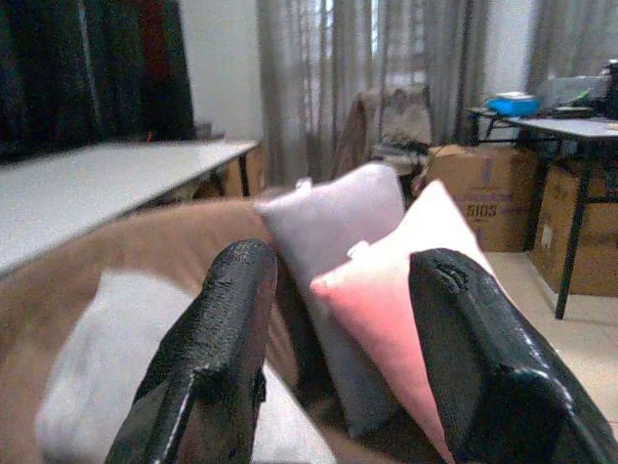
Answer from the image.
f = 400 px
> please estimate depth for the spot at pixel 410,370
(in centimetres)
51.2 centimetres
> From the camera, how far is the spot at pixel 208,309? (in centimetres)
6.9 centimetres
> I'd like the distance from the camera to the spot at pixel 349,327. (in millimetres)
536 millimetres
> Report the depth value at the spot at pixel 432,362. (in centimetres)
8.4 centimetres
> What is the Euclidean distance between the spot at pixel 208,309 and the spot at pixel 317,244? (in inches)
22.4 inches
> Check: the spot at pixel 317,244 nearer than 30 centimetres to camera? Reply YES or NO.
NO
